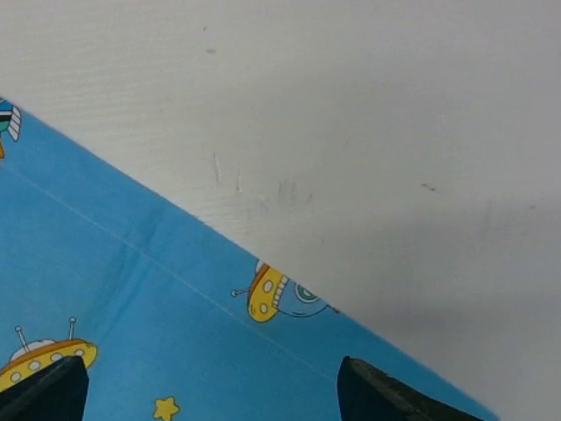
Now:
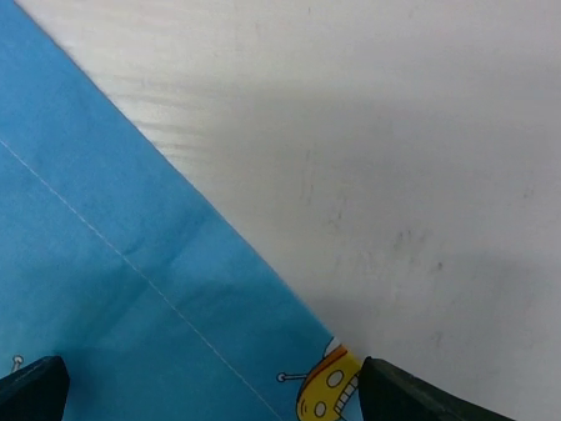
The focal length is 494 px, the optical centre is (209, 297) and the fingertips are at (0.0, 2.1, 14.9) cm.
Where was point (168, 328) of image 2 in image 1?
[157, 277]
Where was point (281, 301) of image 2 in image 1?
[222, 245]
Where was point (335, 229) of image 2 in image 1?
[240, 192]
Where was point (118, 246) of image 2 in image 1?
[118, 235]
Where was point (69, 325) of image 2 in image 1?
[99, 289]
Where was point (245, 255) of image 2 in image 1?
[193, 223]
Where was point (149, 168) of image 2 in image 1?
[126, 187]
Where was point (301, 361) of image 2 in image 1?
[243, 280]
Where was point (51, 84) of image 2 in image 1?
[66, 156]
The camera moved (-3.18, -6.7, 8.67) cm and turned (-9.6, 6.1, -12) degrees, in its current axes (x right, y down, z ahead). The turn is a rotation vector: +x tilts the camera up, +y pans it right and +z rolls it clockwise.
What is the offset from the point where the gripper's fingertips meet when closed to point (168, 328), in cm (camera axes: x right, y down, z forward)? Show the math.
In image 1: (157, 277)
Lens distortion: small
Without the rotation = (157, 277) rotated by (9.6, -6.1, 12) degrees = (116, 176)
Parallax in y = 176 - 328 = -152 px
Pixels from centre = 176 - 297 = -121 px
Depth = (focal length × move down - pixels from centre × move ahead) / parallax = (494 × (-6.7) - (-121) × 8.67) / (-152) = (-3309.8 - (-1049.07)) / (-152) = -2260.73 / (-152) = 14.9 cm
Right of the camera = (x - centre x) × depth / focal length = (168 - 209) × 14.9 / 494 = -1.2 cm
Down from the camera = (y - centre y) × depth / focal length = (328 - 297) × 14.9 / 494 = 0.9 cm
Offset = (right, down, depth) - fingertips = (-1.2, 0.9, 14.9) - (0.0, 2.1, 14.9) = (-1.2, -1.2, 0.0) cm
Would the fingertips close on that exact spot? maybe
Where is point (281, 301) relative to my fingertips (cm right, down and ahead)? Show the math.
In image 1: (222, 245)
Lens distortion: small
Without the rotation = (222, 245) rotated by (9.6, -6.1, 12) degrees = (189, 158)
Parallax in y = 158 - 301 = -143 px
Pixels from centre = 158 - 297 = -139 px
Depth = (focal length × move down - pixels from centre × move ahead) / parallax = (494 × (-6.7) - (-139) × 8.67) / (-143) = (-3309.8 - (-1205.13)) / (-143) = -2104.67 / (-143) = 14.7 cm
Right of the camera = (x - centre x) × depth / focal length = (281 - 209) × 14.7 / 494 = 2.1 cm
Down from the camera = (y - centre y) × depth / focal length = (301 - 297) × 14.7 / 494 = 0.1 cm
Offset = (right, down, depth) - fingertips = (2.1, 0.1, 14.7) - (0.0, 2.1, 14.9) = (2.1, -2.0, -0.2) cm
Would the fingertips close on that exact spot? maybe
